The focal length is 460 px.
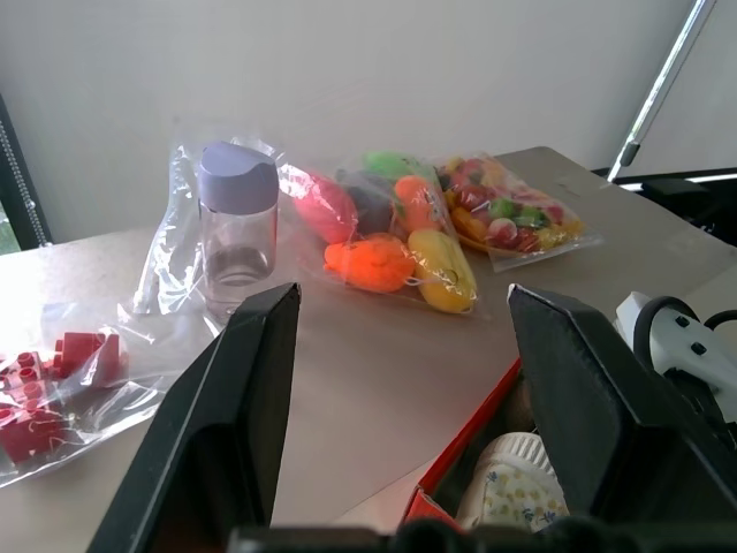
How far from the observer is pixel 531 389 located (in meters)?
0.09

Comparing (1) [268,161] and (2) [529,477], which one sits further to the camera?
(1) [268,161]

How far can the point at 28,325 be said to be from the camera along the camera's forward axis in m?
0.33

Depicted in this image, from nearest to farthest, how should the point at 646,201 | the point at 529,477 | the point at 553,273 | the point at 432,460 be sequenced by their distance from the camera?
the point at 529,477 < the point at 432,460 < the point at 553,273 < the point at 646,201

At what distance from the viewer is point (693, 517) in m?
0.06

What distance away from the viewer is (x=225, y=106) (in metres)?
0.57

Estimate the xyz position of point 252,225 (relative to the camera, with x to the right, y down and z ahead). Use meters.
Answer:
(-0.081, -0.038, 0.317)

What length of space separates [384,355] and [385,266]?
0.255 ft

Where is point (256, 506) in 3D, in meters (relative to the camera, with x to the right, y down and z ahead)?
(-0.018, 0.036, 0.070)

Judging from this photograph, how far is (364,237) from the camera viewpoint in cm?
41.3

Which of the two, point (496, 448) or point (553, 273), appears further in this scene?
point (553, 273)

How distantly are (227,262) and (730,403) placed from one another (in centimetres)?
30.5

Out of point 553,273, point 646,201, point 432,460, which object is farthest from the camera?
point 646,201

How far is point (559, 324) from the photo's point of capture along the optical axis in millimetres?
79

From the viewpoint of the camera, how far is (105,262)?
15.41 inches

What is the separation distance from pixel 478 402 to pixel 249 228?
8.13 inches

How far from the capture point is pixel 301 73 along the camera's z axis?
619 mm

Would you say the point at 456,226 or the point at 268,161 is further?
the point at 456,226

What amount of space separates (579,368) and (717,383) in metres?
0.20

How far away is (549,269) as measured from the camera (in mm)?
494

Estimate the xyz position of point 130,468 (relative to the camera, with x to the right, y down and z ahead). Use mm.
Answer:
(-32, 26, 61)

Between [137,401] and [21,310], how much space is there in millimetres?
145

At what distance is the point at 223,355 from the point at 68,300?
13.95 inches
